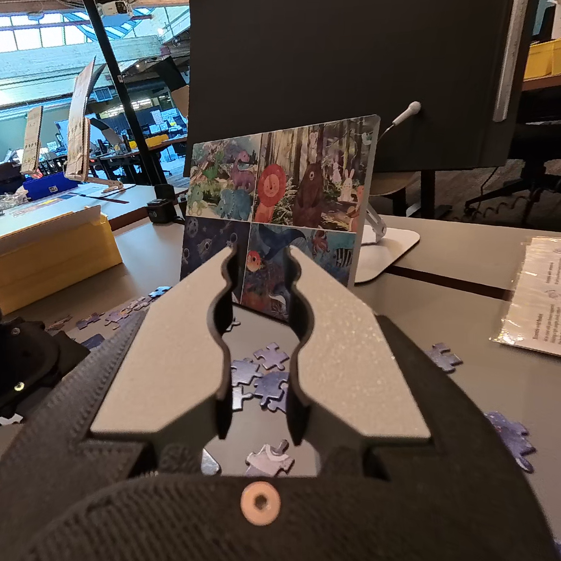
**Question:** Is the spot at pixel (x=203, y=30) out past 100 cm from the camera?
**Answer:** no

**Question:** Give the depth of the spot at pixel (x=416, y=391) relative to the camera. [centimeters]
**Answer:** 7.4 cm, roughly.

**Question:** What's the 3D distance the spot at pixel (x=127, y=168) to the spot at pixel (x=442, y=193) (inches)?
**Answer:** The distance is about 166.8 in.

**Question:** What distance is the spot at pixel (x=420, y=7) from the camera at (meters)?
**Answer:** 0.293 m or so.

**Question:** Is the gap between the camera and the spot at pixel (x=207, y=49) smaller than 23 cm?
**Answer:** no

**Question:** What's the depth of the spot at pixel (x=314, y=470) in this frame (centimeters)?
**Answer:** 23.7 cm, roughly.

